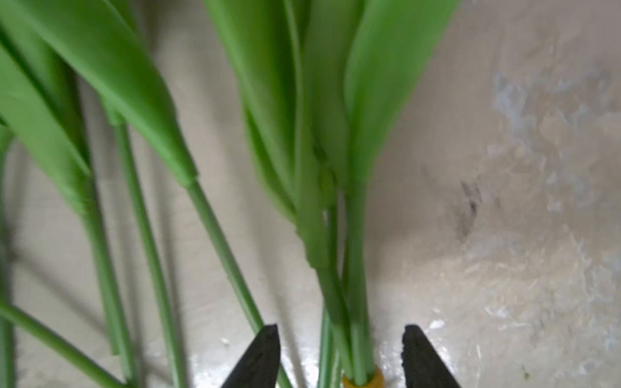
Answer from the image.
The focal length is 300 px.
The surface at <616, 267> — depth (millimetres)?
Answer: roughly 110 mm
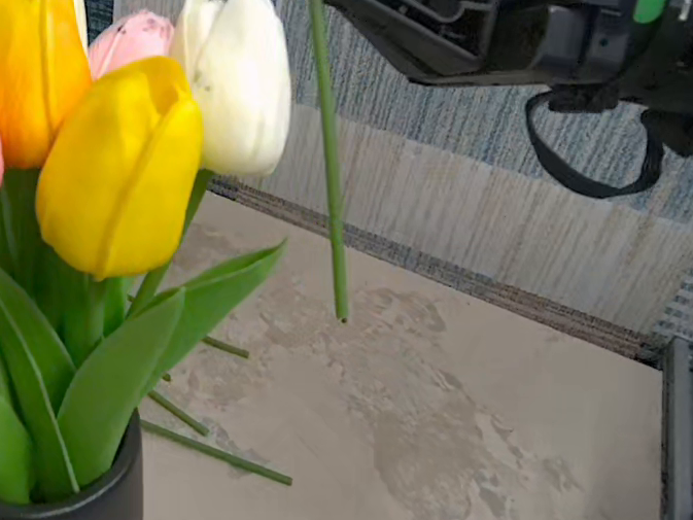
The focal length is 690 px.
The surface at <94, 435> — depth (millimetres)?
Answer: roughly 178 mm
